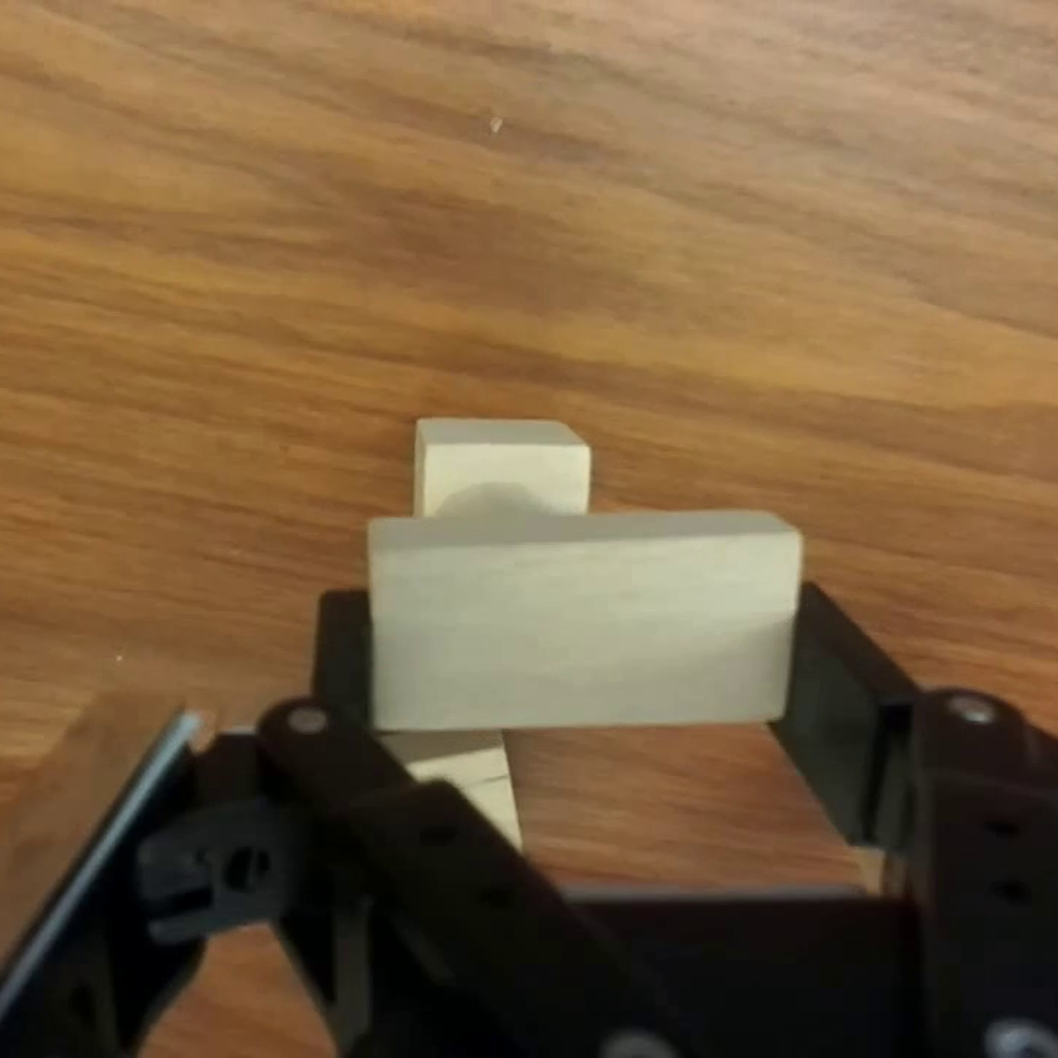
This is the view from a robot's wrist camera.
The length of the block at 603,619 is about 59 millimetres.
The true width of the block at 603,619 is 30 millimetres.
